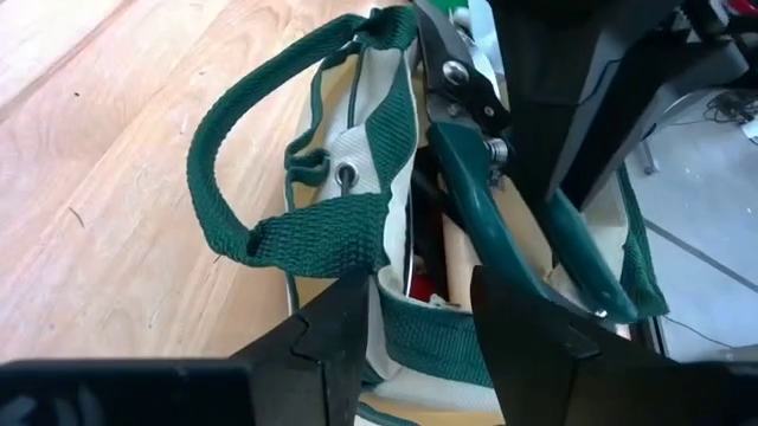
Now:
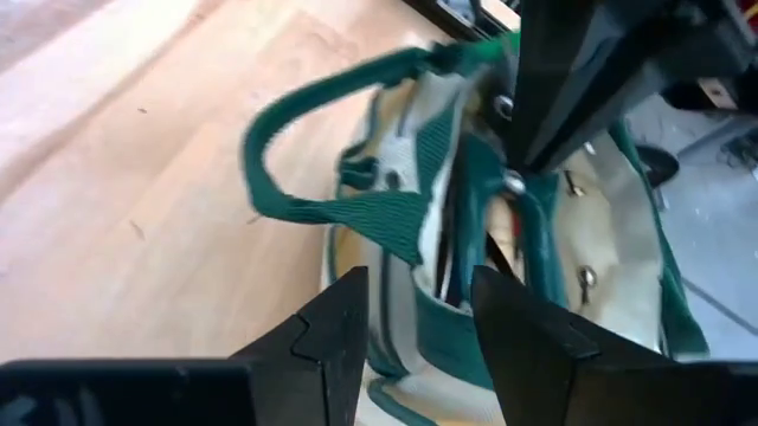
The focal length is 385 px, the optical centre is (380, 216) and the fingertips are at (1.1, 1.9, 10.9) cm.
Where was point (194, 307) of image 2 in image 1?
[145, 294]
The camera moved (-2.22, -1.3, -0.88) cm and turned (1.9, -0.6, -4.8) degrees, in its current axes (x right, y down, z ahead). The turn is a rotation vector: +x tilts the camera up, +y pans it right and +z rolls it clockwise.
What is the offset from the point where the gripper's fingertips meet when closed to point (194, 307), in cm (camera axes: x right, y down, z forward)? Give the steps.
Same point in image 1: (145, 294)
Lens distortion: small
Corrected for the turn = (145, 294) rotated by (-1.9, 0.6, 4.8) degrees = (143, 287)
Shift in x = 143 - 194 = -51 px
Pixels from centre = 143 - 380 = -237 px
Depth = (focal length · move right - pixels from centre · move ahead) / shift = (385 · (-2.22) - (-237) · (-0.88)) / (-51) = (-854.7 - 208.56) / (-51) = -1063.26 / (-51) = 20.8 cm
Right of the camera = (x - centre x) · depth / focal length = (194 - 380) · 20.8 / 385 = -10.0 cm
Down from the camera = (y - centre y) · depth / focal length = (307 - 216) · 20.8 / 385 = 4.9 cm
Offset = (right, down, depth) - fingertips = (-10.0, 4.9, 20.8) - (1.1, 1.9, 10.9) = (-11.1, 3.0, 9.9) cm
If I closed now, would that point be between the fingertips? no
